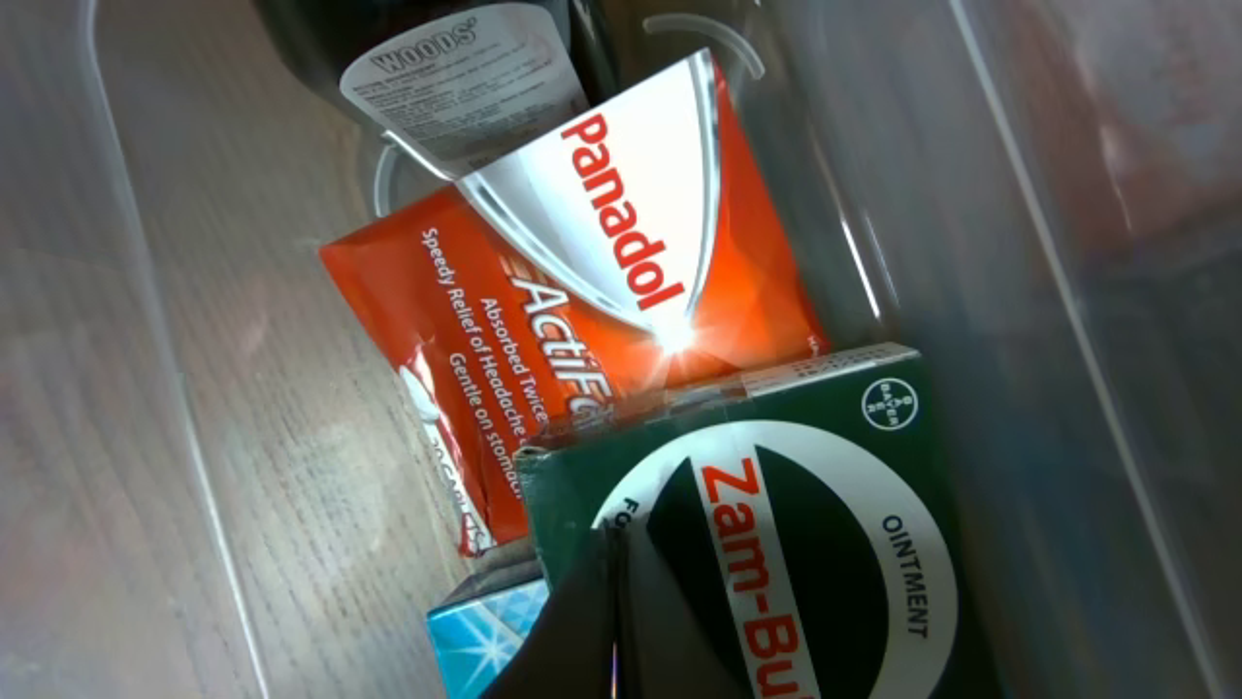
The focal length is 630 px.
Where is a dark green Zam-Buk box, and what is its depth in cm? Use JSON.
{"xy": [773, 468], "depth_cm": 8.7}
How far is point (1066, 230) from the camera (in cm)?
14.2
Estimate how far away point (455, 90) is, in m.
0.106
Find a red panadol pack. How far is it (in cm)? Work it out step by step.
Location: (575, 284)
Endpoints: (413, 397), (771, 210)
Apparent span = √((771 − 413)² + (397 − 210)²) = 404 px
True span ≈ 7.3 cm
Depth = focal length × true span / apparent span = 630 × 7.3 / 404 = 11.4 cm
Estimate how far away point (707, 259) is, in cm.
10.9
